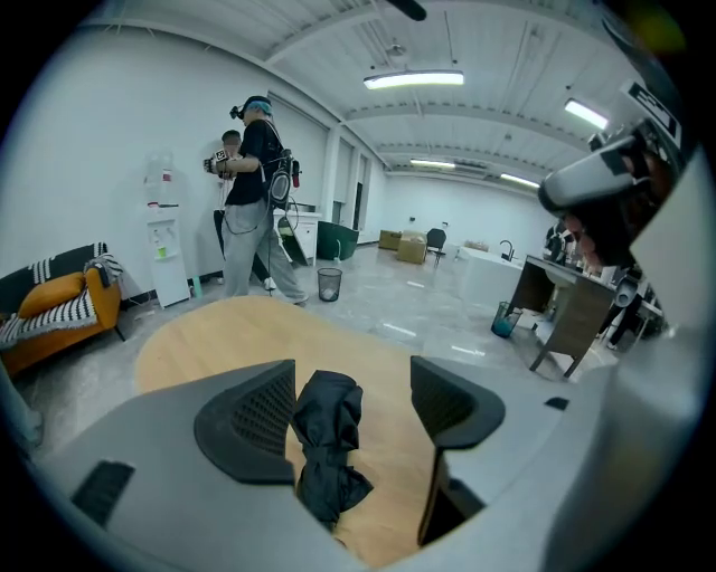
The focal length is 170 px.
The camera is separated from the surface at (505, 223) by 3.77 m.
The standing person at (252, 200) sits 0.85 m from the camera.
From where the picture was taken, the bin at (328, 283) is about 1.44 m away.
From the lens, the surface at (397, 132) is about 2.83 m away.
